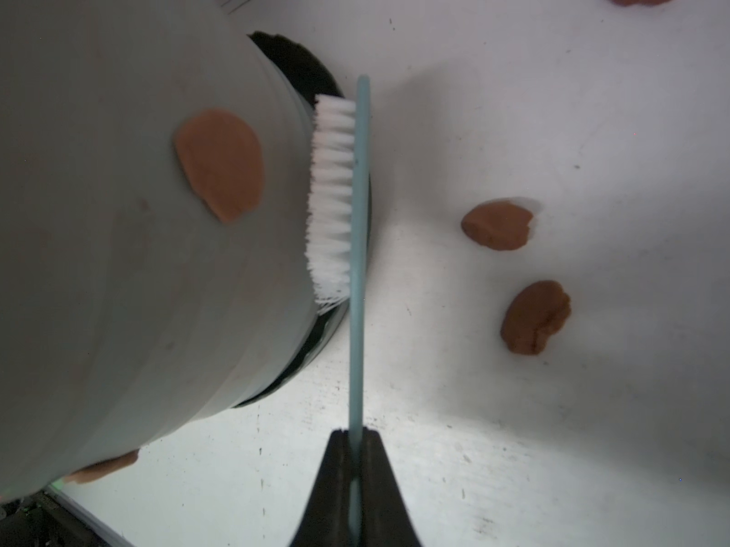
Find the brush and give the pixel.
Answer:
(357, 283)

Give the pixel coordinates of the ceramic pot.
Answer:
[74,245]

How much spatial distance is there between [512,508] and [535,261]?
10.1 centimetres

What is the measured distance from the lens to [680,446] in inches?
4.68

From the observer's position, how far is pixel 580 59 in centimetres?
13.8

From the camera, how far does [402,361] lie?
0.160 m

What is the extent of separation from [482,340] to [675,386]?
66mm

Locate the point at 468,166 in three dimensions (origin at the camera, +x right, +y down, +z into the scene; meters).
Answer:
(0.050, -0.049, 0.153)

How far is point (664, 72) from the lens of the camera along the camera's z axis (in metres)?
0.127

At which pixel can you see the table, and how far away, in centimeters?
(524, 450), 13.7 centimeters

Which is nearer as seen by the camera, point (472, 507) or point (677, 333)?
point (677, 333)

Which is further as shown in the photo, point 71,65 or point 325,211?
point 325,211

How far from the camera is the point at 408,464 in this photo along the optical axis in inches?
6.15

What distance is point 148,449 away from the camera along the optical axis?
24.2cm

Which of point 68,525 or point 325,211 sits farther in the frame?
point 68,525

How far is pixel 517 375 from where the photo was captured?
0.140 m

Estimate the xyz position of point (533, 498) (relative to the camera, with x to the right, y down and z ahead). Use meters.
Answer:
(0.071, 0.089, 0.135)

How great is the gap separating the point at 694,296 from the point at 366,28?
0.196 metres

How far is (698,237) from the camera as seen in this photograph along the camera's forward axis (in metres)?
0.120

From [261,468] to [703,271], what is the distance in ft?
0.770
